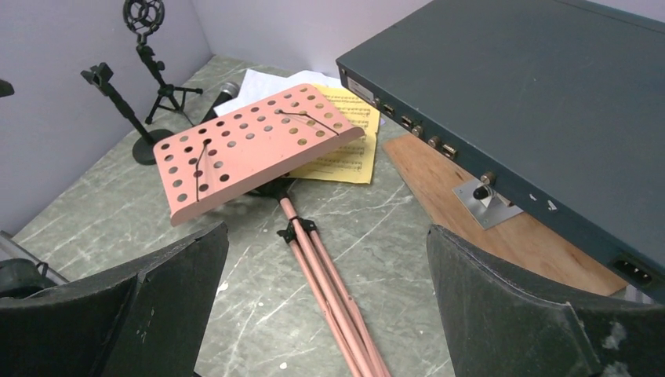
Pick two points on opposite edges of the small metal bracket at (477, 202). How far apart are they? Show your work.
Actual span: about 10.3 cm
Endpoints: (455, 187), (504, 220)
Span in the image = sqrt((504 - 455)^2 + (220 - 187)^2) = 59 px
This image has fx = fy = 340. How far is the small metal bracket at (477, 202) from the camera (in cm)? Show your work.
Distance from the camera = focal length * actual span / span in the image = 340 * 10.3 / 59 = 59.4 cm
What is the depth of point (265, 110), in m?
0.796
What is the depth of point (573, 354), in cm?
5.6
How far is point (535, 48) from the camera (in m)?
0.391
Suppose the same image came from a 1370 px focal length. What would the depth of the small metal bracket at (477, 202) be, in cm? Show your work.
Distance from the camera = focal length * actual span / span in the image = 1370 * 10.3 / 59 = 239.2 cm
